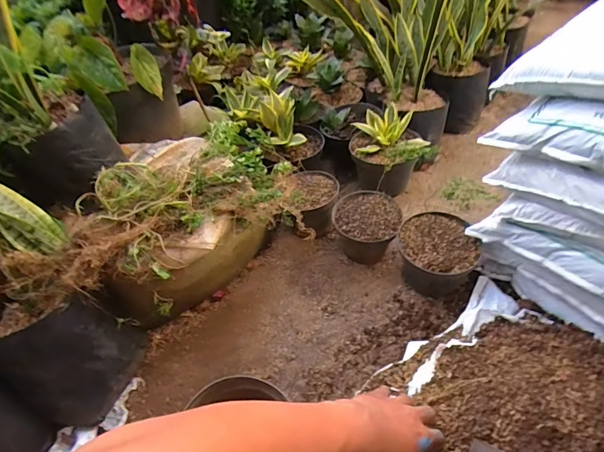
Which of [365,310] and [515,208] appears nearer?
[515,208]

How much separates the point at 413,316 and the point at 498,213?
253mm

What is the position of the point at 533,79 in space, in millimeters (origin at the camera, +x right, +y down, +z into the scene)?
(334, -211, 557)

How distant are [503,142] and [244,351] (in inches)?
22.98

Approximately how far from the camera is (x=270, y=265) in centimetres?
87.9

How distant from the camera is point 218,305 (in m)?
0.820

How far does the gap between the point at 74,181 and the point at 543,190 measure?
0.762 meters

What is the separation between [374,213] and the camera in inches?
32.10

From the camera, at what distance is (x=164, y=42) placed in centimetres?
83.5

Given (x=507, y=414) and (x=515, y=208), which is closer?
(x=507, y=414)

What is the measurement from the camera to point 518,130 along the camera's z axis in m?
0.585

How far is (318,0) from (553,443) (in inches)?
33.61

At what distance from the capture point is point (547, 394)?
490mm

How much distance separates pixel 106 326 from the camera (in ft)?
2.126

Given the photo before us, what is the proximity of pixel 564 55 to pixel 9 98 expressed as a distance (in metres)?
0.814

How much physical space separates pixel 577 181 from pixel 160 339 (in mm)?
773

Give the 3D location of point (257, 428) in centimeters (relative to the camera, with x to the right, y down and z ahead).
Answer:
(-3.1, 14.4, 27.3)

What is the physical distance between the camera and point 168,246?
0.647 meters

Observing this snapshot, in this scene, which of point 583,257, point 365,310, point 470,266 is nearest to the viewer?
point 583,257

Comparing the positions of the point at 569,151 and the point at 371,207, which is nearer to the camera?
the point at 569,151

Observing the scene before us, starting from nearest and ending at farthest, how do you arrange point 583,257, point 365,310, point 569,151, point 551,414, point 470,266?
point 551,414, point 569,151, point 583,257, point 470,266, point 365,310

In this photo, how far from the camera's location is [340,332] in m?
0.758

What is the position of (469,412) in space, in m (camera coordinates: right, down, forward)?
(0.224, 0.250, 0.516)
